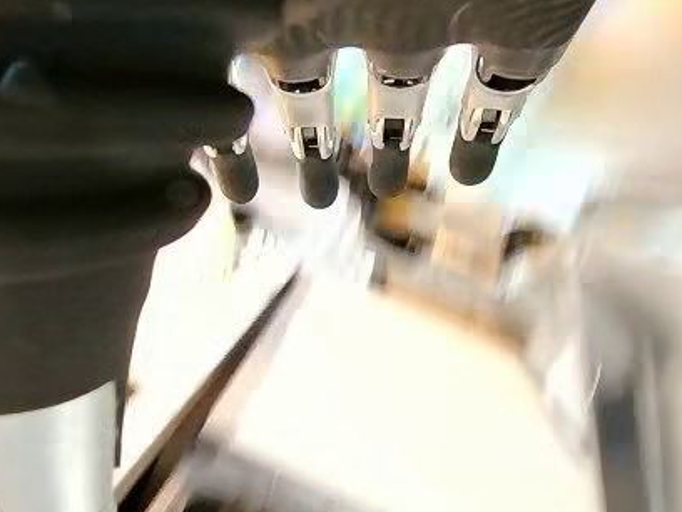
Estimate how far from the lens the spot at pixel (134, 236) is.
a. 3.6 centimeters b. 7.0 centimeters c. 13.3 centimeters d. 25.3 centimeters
b
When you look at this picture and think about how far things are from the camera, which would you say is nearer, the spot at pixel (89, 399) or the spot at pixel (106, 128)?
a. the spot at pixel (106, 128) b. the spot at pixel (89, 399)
a
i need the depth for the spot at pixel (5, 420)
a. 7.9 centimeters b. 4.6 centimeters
a
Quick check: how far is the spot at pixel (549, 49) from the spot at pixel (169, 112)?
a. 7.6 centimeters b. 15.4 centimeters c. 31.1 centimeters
a
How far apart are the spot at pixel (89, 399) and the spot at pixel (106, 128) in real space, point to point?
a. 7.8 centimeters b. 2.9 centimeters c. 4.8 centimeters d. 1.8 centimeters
c
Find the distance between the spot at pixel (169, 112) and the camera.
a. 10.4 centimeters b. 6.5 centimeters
b
